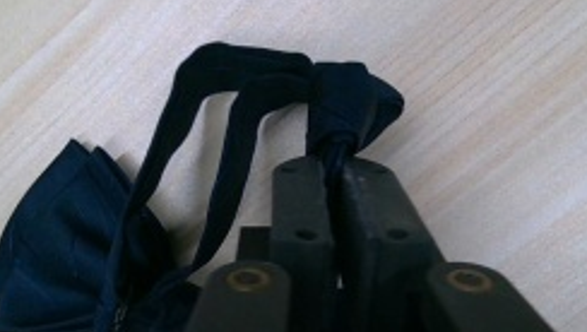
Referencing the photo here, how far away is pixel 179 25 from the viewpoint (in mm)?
144

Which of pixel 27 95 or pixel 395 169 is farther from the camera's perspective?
pixel 27 95

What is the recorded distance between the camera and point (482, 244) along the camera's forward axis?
12.5 cm

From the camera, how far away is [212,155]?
0.14 m

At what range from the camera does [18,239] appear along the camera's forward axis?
13.8cm

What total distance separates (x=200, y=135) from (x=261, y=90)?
3.4 centimetres

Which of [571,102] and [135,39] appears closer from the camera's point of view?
[571,102]

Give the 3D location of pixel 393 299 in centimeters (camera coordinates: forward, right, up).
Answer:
(8.2, 1.6, -2.1)

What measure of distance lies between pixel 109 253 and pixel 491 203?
0.10m

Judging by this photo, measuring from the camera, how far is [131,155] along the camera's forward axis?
144mm

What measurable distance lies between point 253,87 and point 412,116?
43 mm

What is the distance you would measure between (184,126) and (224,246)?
33mm

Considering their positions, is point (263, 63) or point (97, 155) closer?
point (263, 63)

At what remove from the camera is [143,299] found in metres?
0.12

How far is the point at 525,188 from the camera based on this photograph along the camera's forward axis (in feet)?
0.41

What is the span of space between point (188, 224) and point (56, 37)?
0.07 meters

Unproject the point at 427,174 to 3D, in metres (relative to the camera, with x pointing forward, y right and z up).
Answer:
(0.129, 0.033, -0.002)

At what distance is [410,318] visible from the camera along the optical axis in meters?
0.08

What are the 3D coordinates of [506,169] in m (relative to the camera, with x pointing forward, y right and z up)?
(0.125, 0.051, -0.001)

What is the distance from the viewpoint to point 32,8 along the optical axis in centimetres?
15.3

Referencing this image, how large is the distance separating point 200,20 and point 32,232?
0.07 m
